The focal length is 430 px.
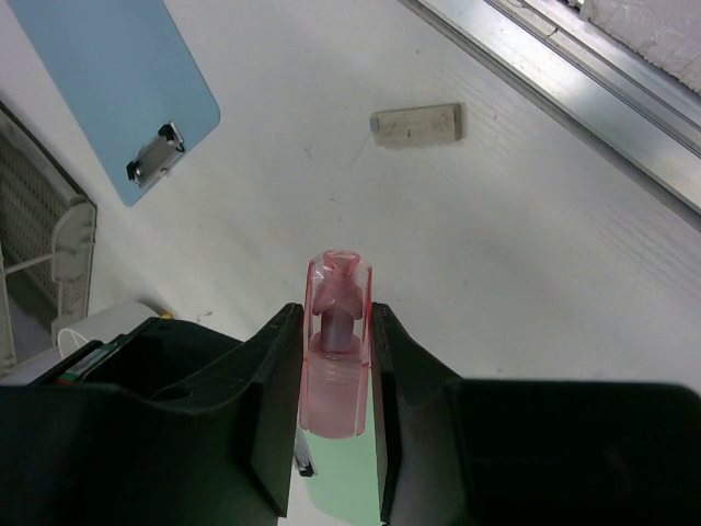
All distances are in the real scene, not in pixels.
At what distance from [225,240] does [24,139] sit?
1.150 feet

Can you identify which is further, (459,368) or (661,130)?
(459,368)

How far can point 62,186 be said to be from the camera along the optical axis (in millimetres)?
520

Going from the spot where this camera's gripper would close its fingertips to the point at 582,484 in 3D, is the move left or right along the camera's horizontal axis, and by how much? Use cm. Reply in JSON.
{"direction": "right", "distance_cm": 2.2}

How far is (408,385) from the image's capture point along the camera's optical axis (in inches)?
3.10

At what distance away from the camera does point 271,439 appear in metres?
0.087

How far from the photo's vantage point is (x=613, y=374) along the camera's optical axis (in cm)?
25.6

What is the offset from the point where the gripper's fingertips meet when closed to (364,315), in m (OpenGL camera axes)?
(0.010, 0.001, 0.004)

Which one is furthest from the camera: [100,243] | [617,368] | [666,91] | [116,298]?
[116,298]

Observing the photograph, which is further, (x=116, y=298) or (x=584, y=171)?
(x=116, y=298)

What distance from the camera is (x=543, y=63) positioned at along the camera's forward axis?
0.702 feet

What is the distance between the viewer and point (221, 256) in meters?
0.427

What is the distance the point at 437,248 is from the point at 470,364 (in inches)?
3.58

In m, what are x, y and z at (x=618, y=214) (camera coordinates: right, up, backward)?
(0.139, 0.029, -0.222)

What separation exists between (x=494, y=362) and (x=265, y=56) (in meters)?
0.271

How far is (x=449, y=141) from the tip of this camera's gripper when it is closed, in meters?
0.147

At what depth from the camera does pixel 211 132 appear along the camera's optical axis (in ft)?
1.195

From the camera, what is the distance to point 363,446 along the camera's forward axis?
1.377ft

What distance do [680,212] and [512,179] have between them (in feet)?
0.270

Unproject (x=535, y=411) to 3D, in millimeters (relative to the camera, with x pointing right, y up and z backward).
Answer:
(14, -11, -33)

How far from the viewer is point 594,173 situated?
0.221 metres

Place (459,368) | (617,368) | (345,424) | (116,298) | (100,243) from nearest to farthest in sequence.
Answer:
(345,424), (617,368), (459,368), (100,243), (116,298)

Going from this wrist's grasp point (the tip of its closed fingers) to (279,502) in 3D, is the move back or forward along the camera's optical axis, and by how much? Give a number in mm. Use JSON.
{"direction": "back", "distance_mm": 54}

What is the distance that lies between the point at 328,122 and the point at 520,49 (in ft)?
0.430

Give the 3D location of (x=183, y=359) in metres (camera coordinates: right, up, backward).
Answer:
(-0.078, -0.042, -0.196)

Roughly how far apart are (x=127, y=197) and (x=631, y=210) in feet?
1.573

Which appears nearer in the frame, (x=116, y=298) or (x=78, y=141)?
(x=78, y=141)
